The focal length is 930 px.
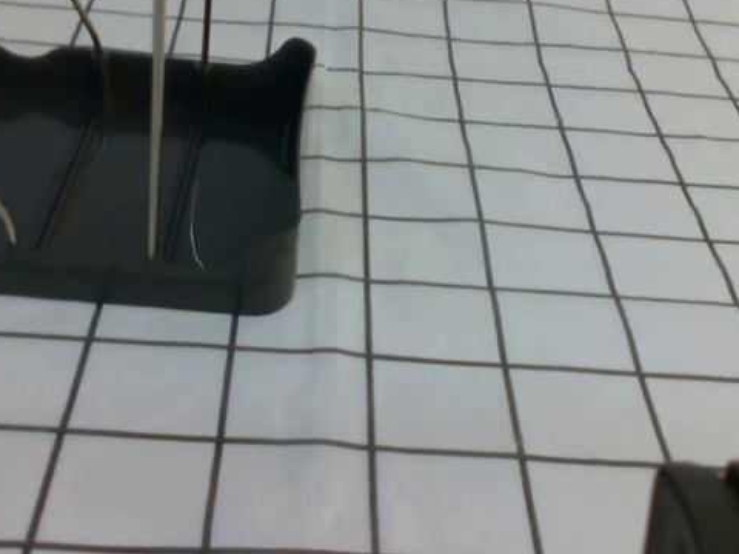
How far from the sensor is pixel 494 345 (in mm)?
348

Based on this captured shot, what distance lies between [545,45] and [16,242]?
303mm

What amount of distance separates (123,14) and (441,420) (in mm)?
303

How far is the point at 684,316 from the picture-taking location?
0.372 meters

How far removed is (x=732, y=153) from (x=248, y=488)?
30.1cm

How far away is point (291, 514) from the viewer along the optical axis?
0.285m

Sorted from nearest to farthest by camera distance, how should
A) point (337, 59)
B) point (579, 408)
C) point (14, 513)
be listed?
point (14, 513)
point (579, 408)
point (337, 59)

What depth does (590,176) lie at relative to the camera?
1.423ft

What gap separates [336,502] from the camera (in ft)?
0.953

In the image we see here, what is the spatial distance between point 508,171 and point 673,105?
4.53 inches

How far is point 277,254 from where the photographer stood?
1.093 ft

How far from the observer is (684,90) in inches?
19.63

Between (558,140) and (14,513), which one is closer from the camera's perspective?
(14,513)

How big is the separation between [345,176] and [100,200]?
4.15 inches

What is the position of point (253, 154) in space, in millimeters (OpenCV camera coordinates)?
(-52, -55, 420)

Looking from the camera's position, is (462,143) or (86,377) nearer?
(86,377)

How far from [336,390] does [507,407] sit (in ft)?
0.197

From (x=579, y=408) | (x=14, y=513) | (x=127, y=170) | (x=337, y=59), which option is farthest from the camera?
(x=337, y=59)

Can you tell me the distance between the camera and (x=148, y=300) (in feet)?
1.113

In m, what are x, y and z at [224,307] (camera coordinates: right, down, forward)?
(-0.053, 0.011, 0.341)

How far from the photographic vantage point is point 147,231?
0.378 meters

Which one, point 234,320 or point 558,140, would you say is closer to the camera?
point 234,320

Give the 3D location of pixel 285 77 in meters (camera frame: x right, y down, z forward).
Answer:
(-0.038, -0.090, 0.423)
